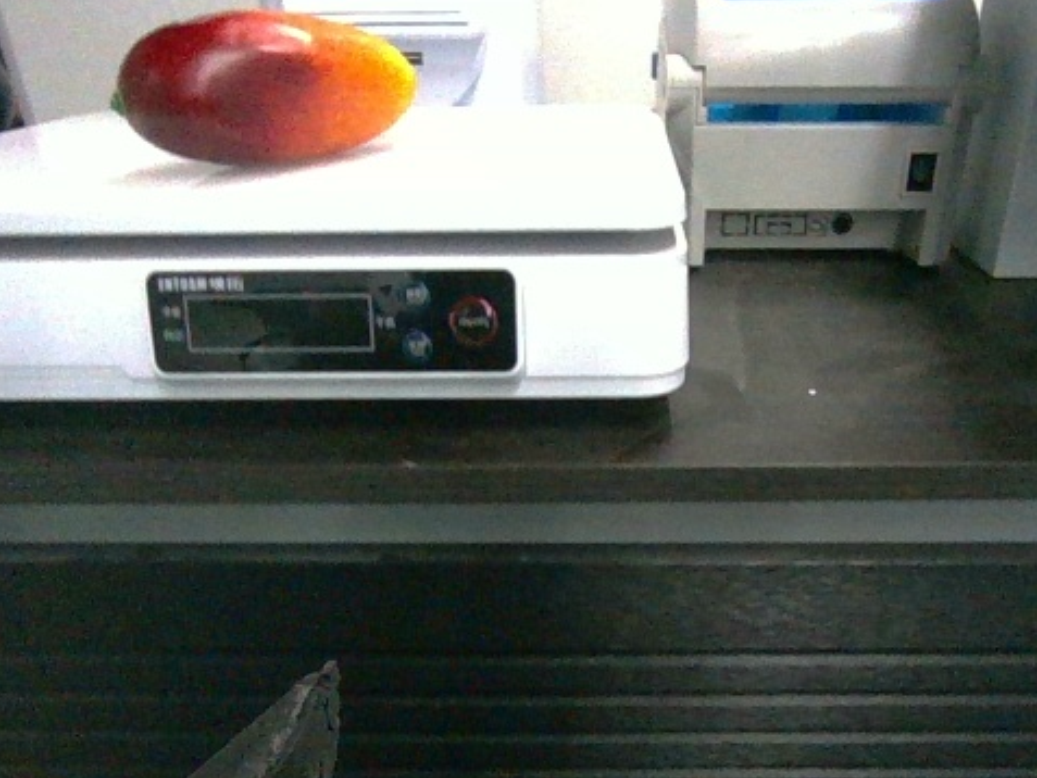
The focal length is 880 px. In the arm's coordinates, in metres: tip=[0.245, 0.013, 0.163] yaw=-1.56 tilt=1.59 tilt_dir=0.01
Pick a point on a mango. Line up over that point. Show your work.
Mango: pixel (266, 88)
Spot straight below the gripper: below the image
Gap right in the image ≈ -0.145 m
Gap up in the image ≈ 0.292 m
Image right, in the arm's axes = (cos(yaw), sin(yaw)) = (cos(-1.56), sin(-1.56)) = (0.011, -1.000)
Image up, in the arm's axes = (-sin(yaw), cos(yaw)) = (1.000, 0.011)
Move = gap right × image right + gap up × image up = -0.145 × (0.011, -1.000) + 0.292 × (1.000, 0.011) = (0.290, 0.148) m
Target = tip + move = (0.245, 0.013) + (0.290, 0.148) = (0.535, 0.161) m
Length of the move = √(0.290² + 0.148²) = 0.326 m
Already lined up (within 0.02 m)? 0.326 ≥ 0.02, so no
